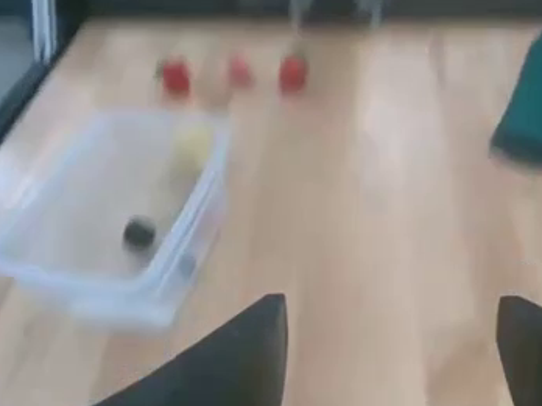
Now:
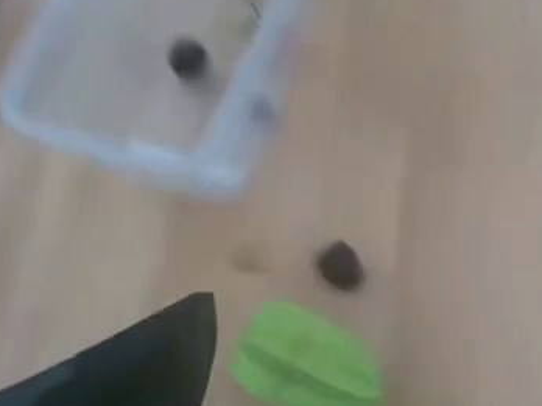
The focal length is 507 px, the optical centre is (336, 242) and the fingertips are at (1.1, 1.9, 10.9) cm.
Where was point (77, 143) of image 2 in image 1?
[46, 277]
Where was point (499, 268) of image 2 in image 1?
[375, 372]
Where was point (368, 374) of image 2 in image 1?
out of view
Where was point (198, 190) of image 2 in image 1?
[134, 324]
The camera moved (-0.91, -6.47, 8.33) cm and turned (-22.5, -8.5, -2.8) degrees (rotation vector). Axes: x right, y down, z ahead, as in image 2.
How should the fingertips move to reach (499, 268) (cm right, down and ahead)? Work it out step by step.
Match in image 1: (375, 372)
Lens distortion: small
Without the rotation = (375, 372) rotated by (22.5, 8.5, 2.8) degrees = (450, 174)
Shift in y = 174 − 268 = -94 px
Pixels from centre = 174 − 242 = -68 px
Depth = (focal length × move down − pixels from centre × move ahead) / shift = (507 × (-6.47) − (-68) × 8.33) / (-94) = (-3280.29 − (-566.44)) / (-94) = -2713.85 / (-94) = 28.9 cm
Right of the camera = (x − centre x) × depth / focal length = (499 − 336) × 28.9 / 507 = 9.3 cm
Down from the camera = (y − centre y) × depth / focal length = (268 − 242) × 28.9 / 507 = 1.5 cm
From the fingertips = (right, down, depth) − fingertips = (9.3, 1.5, 28.9) − (1.1, 1.9, 10.9) = (8.2, -0.4, 18.0) cm
Between the fingers? no
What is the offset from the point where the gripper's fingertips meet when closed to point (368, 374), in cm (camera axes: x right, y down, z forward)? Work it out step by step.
Match in image 1: out of view, so can't triangulate
Depth ≈ 24.7 cm
Right of the camera = (x − centre x) × depth / focal length = (368 − 336) × 24.7 / 507 = 1.6 cm
Down from the camera = (y − centre y) × depth / focal length = (374 − 242) × 24.7 / 507 = 6.4 cm
From the fingertips = (right, down, depth) − fingertips = (1.6, 6.4, 24.7) − (1.1, 1.9, 10.9) = (0.5, 4.5, 13.8) cm
Between the fingers? no
